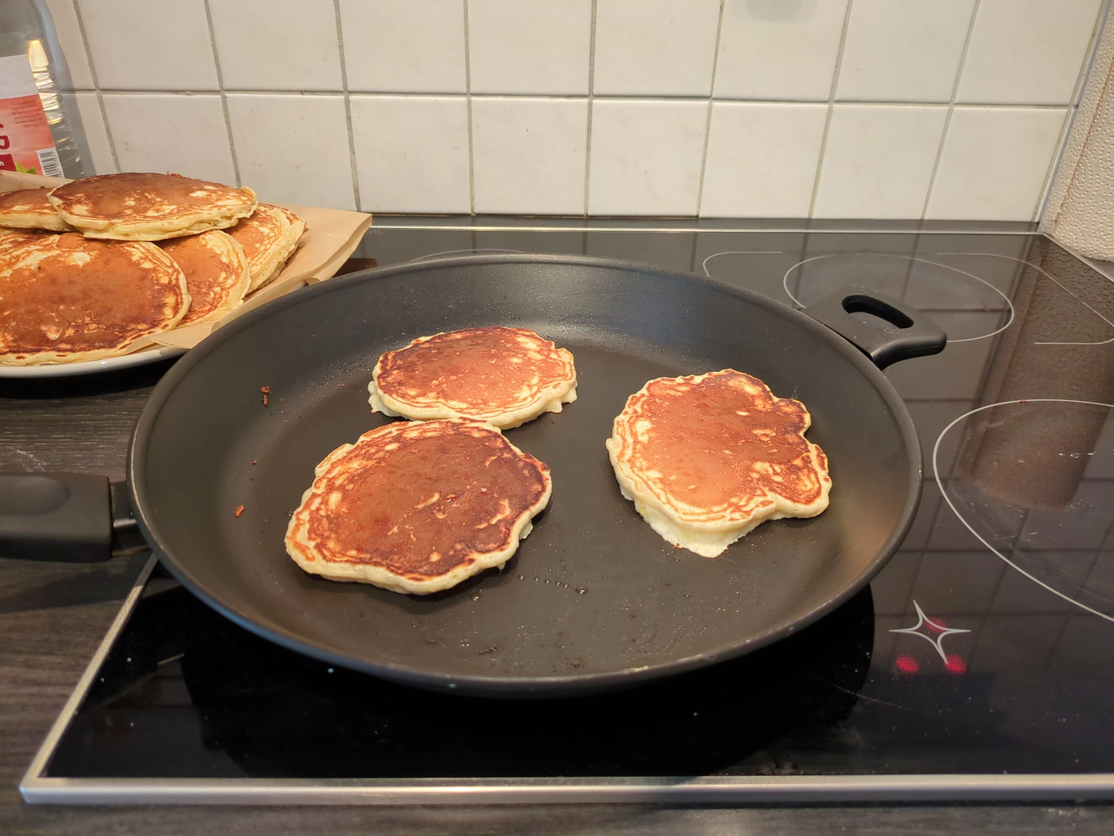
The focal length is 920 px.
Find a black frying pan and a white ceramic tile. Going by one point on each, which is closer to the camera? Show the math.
Black frying pan: pixel (585, 528), depth ≈ 42.3 cm
White ceramic tile: pixel (995, 163), depth ≈ 69.2 cm
Depths: 42.3 < 69.2
Closer: black frying pan
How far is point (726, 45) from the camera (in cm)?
62.8
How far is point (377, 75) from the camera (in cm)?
63.5
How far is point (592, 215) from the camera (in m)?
0.708
